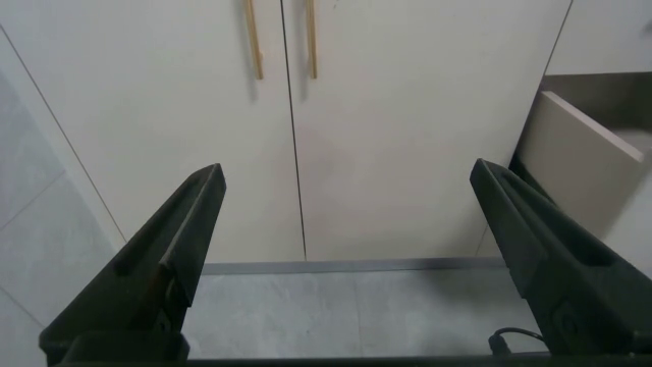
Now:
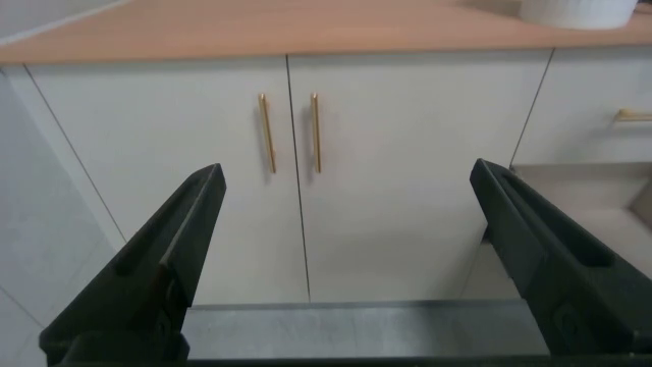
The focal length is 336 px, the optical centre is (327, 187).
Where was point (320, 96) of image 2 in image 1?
out of view
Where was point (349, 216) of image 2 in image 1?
[351, 146]
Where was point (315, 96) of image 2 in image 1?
out of view
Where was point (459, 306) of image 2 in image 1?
[473, 270]
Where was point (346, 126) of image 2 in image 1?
[347, 19]
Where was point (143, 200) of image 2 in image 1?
[108, 123]
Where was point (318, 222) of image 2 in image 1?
[314, 155]
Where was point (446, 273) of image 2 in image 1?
[460, 224]
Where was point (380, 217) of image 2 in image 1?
[386, 148]
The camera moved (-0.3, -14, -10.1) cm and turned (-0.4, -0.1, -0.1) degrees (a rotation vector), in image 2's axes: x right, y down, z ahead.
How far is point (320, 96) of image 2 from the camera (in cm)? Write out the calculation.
Same point in image 1: out of view, so can't triangulate
Depth by eye ≈ 53.9 cm
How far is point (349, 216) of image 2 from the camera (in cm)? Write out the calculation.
Same point in image 1: (351, 146)
Lens distortion: small
With the camera's turn undone = (351, 146) rotated by (0.4, 0.1, 0.1) degrees = (352, 144)
Disparity in y = 144 − 216 = -72 px
Pixels from centre = 144 − 187 = -43 px
Depth = (focal length × move down − pixels from centre × move ahead) / disparity = (336 × (-14) − (-43) × (-10.1)) / (-72) = (-4704 − 434.3) / (-72) = -5138.3 / (-72) = 71.4 cm
